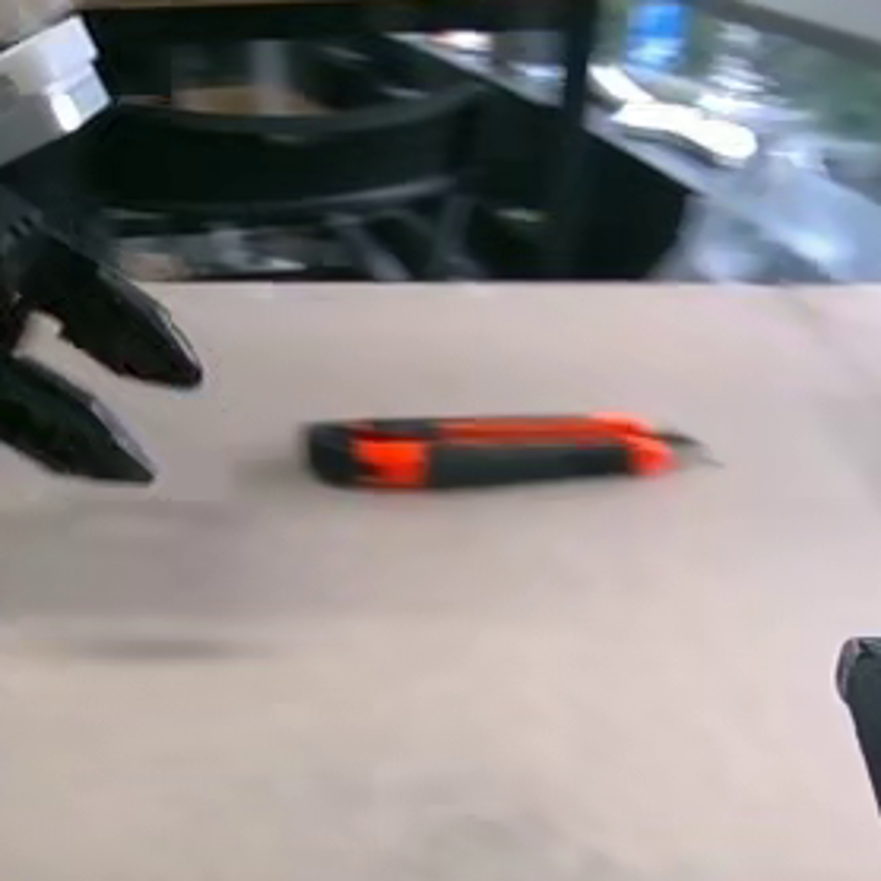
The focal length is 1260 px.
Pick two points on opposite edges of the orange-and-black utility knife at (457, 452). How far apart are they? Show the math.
True size ≈ 15.4 cm
Edges: (309, 457), (695, 445)
Size in the image = √((695 − 309)² + (457 − 445)²) = 386 px
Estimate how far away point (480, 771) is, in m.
0.330
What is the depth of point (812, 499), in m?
0.455
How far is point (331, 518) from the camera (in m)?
0.439
